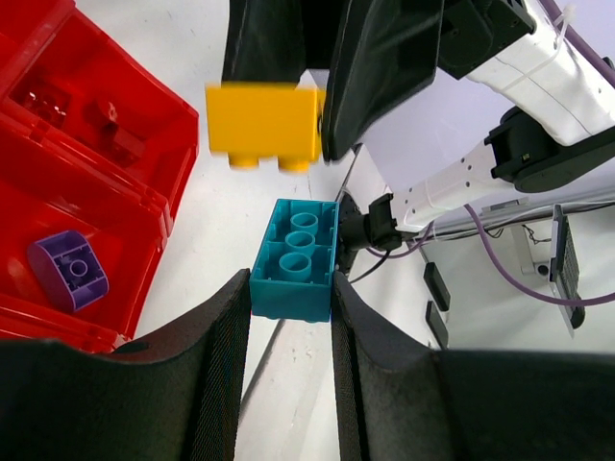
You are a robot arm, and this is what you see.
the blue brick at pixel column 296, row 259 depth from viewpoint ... 0.148 metres
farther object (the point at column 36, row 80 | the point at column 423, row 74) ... the point at column 36, row 80
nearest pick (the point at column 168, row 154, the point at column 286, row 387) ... the point at column 168, row 154
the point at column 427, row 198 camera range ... 0.560 metres
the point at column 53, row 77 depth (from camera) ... 0.345 metres
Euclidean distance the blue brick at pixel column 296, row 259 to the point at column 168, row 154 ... 0.333 metres
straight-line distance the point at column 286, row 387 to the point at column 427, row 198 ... 0.340 metres
